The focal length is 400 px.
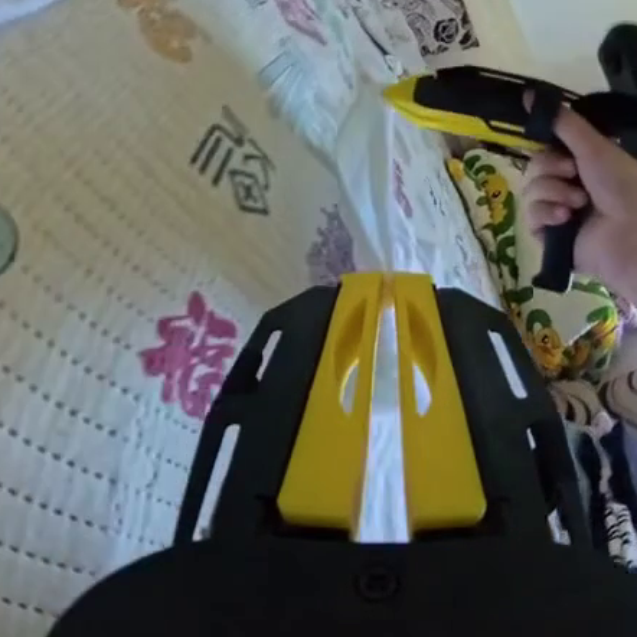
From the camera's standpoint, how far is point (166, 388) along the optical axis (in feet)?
0.77

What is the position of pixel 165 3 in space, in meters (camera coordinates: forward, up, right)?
(0.312, 0.300, -0.168)

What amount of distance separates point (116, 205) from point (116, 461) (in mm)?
149

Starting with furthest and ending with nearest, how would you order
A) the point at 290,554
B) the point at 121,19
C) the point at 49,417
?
1. the point at 121,19
2. the point at 49,417
3. the point at 290,554

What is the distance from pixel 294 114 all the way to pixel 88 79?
0.30 meters

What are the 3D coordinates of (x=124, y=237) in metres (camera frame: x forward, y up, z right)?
(0.236, 0.047, -0.122)

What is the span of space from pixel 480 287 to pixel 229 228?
98.3 cm

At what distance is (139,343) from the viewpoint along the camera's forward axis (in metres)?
0.23

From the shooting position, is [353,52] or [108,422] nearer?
[108,422]

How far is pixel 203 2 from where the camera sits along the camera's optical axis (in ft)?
1.23

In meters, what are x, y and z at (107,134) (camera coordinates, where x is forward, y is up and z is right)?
(0.238, 0.116, -0.147)

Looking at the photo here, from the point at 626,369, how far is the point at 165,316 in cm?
177.4

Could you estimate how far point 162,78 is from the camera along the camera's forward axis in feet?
0.96

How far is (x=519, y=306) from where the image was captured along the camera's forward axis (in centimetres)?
140.4

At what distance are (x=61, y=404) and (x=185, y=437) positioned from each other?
0.07 m

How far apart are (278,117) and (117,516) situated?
429mm

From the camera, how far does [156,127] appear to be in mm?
278

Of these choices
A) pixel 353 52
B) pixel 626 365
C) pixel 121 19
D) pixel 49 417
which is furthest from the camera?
pixel 626 365

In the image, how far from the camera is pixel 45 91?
0.20 meters

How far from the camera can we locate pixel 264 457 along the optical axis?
0.246 feet

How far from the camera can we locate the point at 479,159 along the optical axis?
156.1 centimetres

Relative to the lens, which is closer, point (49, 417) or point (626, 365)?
point (49, 417)

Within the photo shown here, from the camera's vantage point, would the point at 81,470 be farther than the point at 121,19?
No
